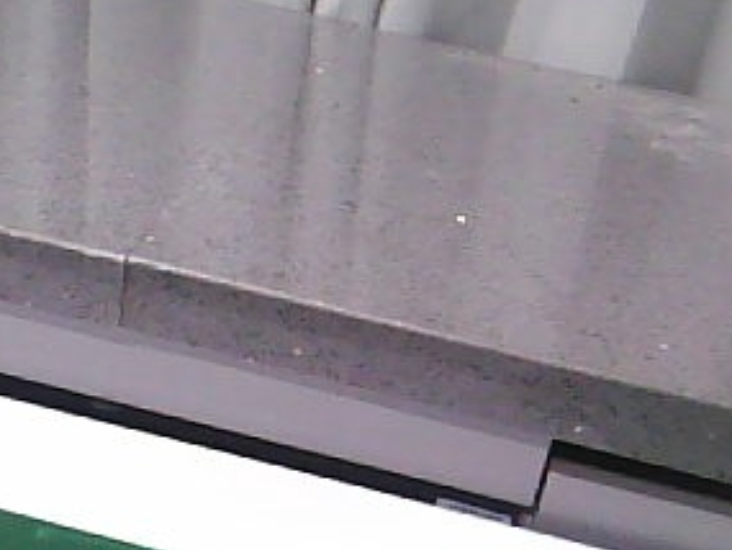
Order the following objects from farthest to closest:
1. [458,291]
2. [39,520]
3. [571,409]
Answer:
[458,291]
[571,409]
[39,520]

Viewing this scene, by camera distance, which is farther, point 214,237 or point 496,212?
point 496,212

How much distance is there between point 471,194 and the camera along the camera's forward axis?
31.12 inches

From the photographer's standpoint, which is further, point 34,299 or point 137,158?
point 137,158

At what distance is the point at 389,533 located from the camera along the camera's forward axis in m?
0.597

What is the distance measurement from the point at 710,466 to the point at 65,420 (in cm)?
31.5

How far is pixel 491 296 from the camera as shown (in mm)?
647

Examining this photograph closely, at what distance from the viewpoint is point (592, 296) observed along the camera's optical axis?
26.50 inches

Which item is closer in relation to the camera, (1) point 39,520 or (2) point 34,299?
(1) point 39,520

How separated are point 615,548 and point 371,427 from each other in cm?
13.6

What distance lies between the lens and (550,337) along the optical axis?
61.5cm

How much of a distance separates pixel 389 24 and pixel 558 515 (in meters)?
0.622

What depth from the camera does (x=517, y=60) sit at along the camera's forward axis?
44.89 inches

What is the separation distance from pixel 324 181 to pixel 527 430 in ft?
0.745

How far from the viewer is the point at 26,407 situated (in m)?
0.635

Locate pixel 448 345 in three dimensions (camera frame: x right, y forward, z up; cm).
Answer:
(3.8, 59.3, -3.3)

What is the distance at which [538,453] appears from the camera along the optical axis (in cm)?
62.0

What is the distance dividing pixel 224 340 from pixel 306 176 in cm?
18.0

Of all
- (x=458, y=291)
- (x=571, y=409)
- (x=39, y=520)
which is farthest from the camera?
(x=458, y=291)

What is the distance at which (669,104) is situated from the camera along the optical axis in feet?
3.587

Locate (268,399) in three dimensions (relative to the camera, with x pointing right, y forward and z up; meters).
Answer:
(-0.049, 0.631, -0.063)

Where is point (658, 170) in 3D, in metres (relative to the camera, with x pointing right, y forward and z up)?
(0.205, 0.909, 0.072)

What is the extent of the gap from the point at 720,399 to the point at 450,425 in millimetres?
126
